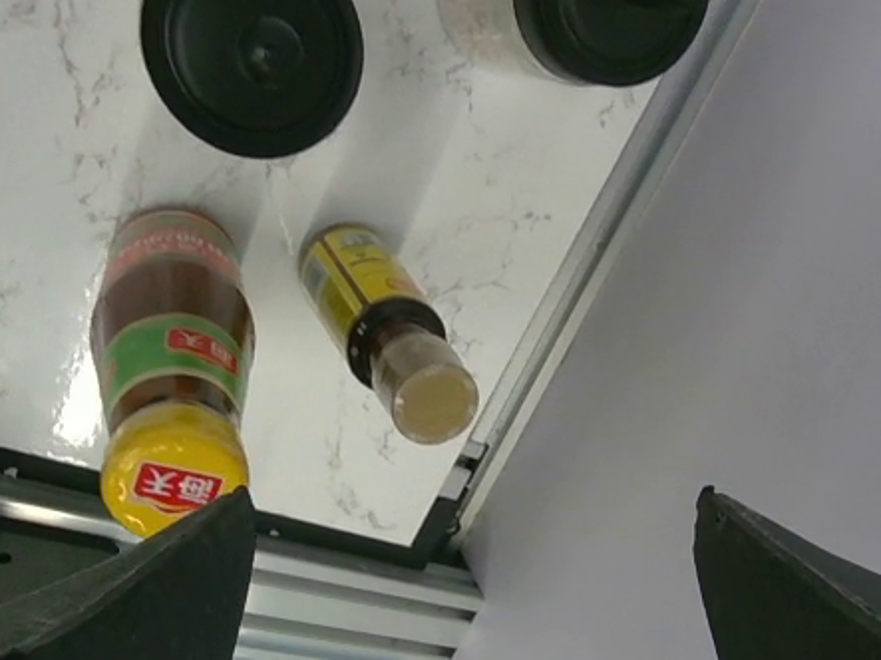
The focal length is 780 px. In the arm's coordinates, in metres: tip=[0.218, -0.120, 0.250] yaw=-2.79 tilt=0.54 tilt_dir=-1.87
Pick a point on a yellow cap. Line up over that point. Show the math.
Yellow cap: pixel (174, 456)
Spot straight below the gripper: (297, 251)
Offset right in the image ~ -0.054 m
Offset up in the image ~ -0.002 m
Image right, in the arm's axes = (cos(yaw), sin(yaw)) = (cos(-2.79), sin(-2.79)) = (-0.939, -0.344)
Image up, in the arm's axes = (-sin(yaw), cos(yaw)) = (0.344, -0.939)
Move = offset right * image right + offset up * image up = -0.054 * (-0.939, -0.344) + (-0.002) * (0.344, -0.939) = (0.050, 0.020) m
New position = tip + move = (0.218, -0.120) + (0.050, 0.020) = (0.268, -0.100) m
Distance to move = sqrt(0.050**2 + 0.020**2) = 0.054 m
Lined up before moving (within 0.02 m)? 0.054 >= 0.02, so no
